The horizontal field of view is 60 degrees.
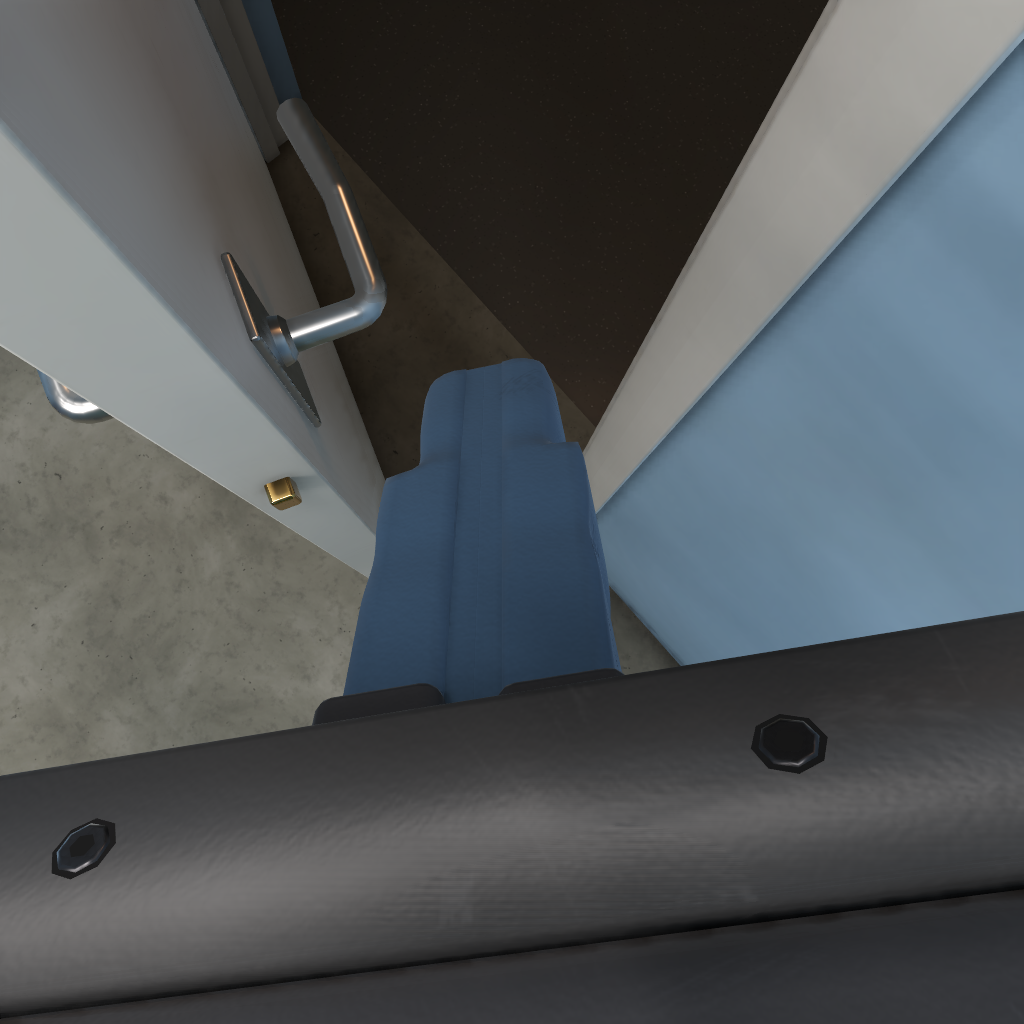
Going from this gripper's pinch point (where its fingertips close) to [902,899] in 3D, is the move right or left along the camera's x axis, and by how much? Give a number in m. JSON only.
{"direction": "right", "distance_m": 0.025}

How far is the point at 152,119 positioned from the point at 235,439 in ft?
0.400

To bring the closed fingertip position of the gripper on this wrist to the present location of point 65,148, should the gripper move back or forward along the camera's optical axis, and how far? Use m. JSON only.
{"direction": "forward", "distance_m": 0.033}

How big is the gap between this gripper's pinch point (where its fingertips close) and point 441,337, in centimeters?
137.8

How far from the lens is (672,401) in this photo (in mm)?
616

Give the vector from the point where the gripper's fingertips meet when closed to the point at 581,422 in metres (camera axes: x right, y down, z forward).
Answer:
(0.118, -0.133, 1.332)

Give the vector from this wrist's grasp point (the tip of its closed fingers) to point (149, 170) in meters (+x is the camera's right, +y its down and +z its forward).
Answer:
(-0.112, -0.092, 0.129)

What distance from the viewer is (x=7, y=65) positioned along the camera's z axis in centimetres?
16.6

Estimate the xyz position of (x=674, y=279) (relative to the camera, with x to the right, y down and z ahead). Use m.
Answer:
(0.279, -0.399, 1.529)

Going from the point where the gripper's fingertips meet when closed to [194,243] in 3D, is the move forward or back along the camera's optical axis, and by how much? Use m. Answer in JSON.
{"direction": "forward", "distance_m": 0.167}

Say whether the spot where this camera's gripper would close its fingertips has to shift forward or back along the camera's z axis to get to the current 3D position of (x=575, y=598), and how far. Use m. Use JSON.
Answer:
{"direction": "back", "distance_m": 0.058}

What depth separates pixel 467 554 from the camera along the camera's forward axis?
10.5cm

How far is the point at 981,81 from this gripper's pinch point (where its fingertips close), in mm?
209

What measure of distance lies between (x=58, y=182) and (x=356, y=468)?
0.612 meters

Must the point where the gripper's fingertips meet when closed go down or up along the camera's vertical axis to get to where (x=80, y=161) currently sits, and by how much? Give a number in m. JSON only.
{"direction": "up", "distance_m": 0.060}

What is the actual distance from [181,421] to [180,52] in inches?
15.74

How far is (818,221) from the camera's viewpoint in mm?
354

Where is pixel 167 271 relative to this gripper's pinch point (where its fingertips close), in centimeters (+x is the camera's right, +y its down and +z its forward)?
(-9.3, -5.0, 9.5)

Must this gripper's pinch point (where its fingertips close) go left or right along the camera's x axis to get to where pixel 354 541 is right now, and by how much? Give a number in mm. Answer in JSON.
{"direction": "left", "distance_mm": 120}

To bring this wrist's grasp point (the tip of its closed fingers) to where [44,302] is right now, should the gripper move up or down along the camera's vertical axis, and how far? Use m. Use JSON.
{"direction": "up", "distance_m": 0.032}
